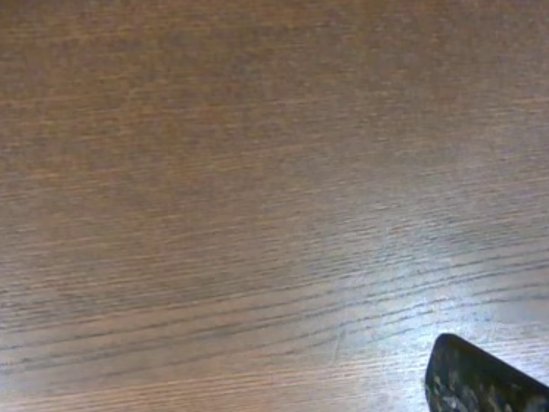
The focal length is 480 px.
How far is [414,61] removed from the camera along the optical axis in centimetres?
19.6

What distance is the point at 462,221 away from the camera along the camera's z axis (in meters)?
0.22

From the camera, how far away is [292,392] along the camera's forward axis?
0.766 ft

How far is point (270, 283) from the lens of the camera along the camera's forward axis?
0.697 feet

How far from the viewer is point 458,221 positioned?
0.22 meters

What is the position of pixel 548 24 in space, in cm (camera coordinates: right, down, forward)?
(10.9, -7.4, 20.3)

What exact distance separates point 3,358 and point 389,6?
216 millimetres

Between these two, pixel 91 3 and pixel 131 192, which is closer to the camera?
pixel 91 3

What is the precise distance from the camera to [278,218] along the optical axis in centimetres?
20.4

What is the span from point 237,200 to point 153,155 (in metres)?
0.04

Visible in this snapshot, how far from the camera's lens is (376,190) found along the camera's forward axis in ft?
0.69

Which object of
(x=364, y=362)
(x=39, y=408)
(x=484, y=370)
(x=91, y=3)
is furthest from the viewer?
(x=364, y=362)

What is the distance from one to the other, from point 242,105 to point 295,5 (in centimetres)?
4.2

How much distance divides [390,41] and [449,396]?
0.14m

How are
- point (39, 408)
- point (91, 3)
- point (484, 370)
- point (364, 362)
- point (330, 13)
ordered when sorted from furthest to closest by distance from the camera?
point (364, 362)
point (39, 408)
point (330, 13)
point (91, 3)
point (484, 370)

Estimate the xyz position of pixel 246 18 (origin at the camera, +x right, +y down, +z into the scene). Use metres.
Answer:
(-0.011, -0.070, 0.176)

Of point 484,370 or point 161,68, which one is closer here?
point 484,370

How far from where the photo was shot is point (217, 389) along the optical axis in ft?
0.74

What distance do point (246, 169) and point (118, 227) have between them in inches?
2.25

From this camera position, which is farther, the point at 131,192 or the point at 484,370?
the point at 131,192

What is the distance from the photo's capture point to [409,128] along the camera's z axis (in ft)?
0.67

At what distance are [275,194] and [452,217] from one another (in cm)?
8.1

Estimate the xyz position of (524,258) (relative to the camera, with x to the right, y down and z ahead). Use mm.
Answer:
(115, 24, 237)
